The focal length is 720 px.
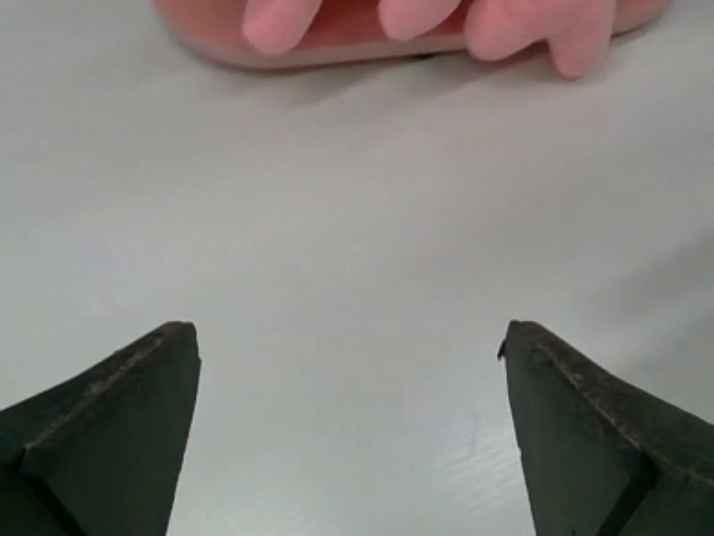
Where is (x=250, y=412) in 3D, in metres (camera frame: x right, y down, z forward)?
(-0.056, 0.076, 0.384)

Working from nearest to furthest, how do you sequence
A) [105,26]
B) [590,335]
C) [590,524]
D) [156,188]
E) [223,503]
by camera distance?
1. [590,524]
2. [223,503]
3. [590,335]
4. [156,188]
5. [105,26]

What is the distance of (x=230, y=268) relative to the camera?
1.386 ft

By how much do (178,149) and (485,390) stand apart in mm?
243

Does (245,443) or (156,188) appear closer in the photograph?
(245,443)

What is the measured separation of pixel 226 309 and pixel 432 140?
0.17m

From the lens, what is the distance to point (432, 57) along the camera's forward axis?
0.50 m

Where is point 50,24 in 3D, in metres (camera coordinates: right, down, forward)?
(-0.217, -0.172, 0.508)

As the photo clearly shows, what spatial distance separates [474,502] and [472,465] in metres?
0.02

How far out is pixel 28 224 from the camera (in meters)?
0.43

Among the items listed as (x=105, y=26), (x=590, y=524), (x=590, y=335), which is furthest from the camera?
(x=105, y=26)

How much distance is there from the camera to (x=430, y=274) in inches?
16.59

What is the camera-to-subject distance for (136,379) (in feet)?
0.37

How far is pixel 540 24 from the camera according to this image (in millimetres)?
433

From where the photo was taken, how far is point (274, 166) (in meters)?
0.46

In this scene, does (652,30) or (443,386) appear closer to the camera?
(443,386)

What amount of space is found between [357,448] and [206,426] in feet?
0.26

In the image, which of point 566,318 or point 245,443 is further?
point 566,318

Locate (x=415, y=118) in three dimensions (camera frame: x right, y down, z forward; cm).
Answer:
(3.9, -9.9, 47.3)

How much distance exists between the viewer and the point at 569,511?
3.94 inches

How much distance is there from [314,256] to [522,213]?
0.428 ft

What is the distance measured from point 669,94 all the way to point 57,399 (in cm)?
48.1

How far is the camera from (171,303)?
41.2 centimetres
